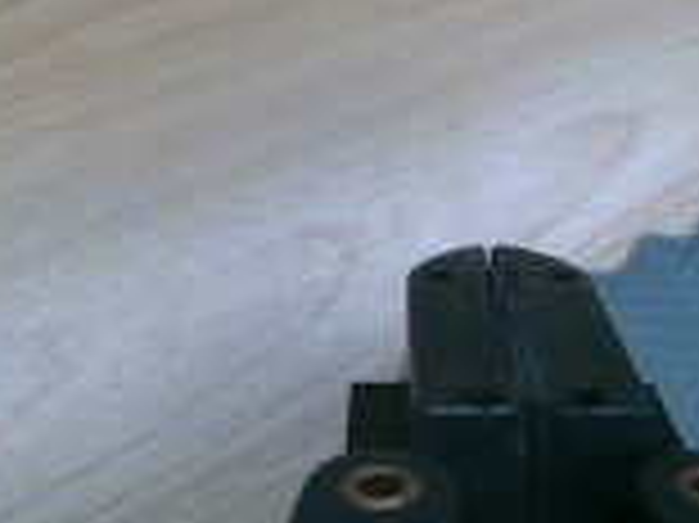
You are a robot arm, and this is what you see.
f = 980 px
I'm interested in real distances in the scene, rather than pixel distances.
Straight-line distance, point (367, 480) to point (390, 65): 9.4 cm.
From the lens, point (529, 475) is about 8.1 cm away.
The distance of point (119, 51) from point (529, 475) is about 10.1 cm.
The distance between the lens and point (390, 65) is 15.5 cm.
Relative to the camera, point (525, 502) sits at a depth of 8.1 cm.
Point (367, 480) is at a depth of 7.5 cm.
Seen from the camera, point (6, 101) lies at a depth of 14.8 cm.
